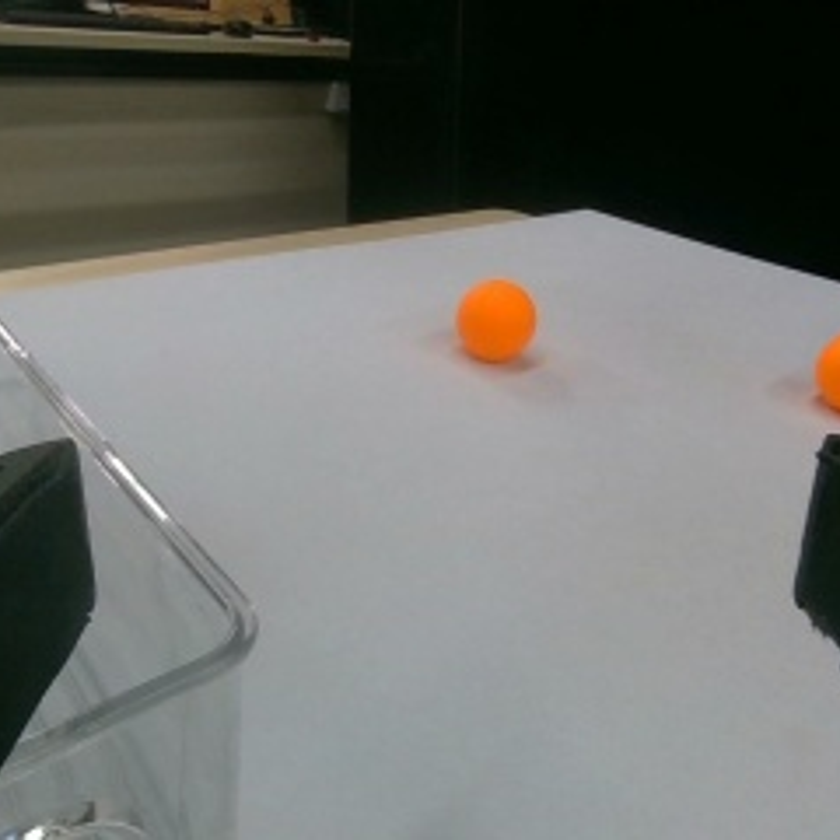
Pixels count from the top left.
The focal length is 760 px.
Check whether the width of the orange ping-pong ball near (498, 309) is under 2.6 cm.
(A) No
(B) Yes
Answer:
A
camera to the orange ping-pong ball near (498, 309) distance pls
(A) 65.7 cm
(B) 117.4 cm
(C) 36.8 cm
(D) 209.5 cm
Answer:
C
